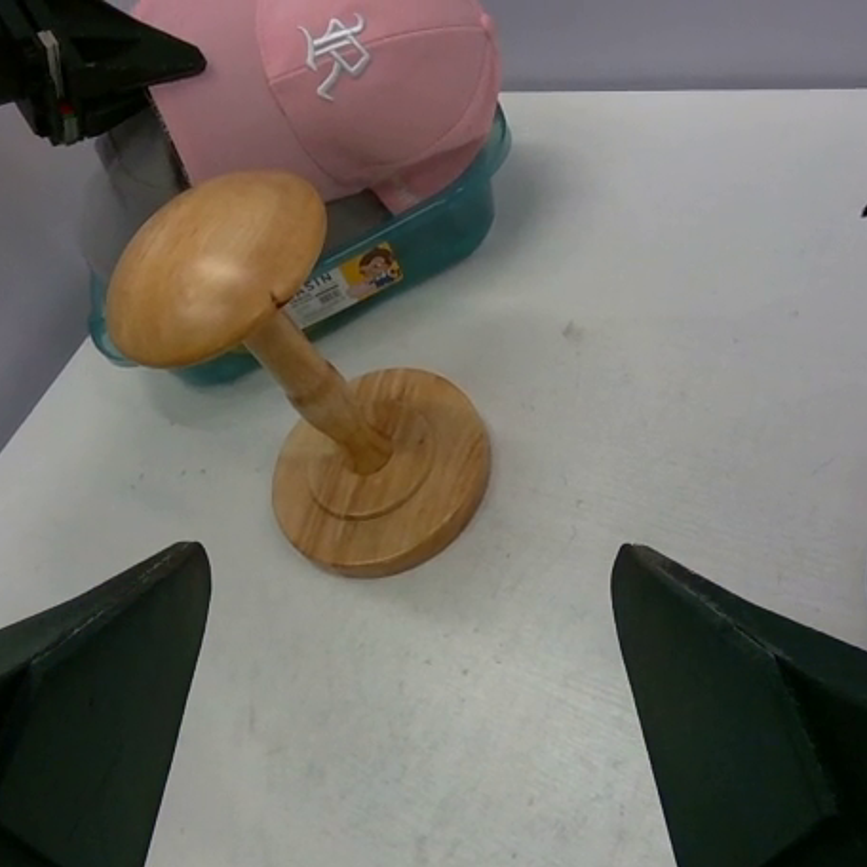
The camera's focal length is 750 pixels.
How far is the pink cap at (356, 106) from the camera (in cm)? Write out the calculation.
True span ≈ 21.9 cm
Edge pixels: (156, 106), (495, 106)
Apparent span = 495 - 156 = 339 px
Depth = focal length × true span / apparent span = 750 × 21.9 / 339 = 48.5 cm
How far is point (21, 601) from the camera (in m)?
0.591
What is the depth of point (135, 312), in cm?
34.1
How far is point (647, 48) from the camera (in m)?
0.604
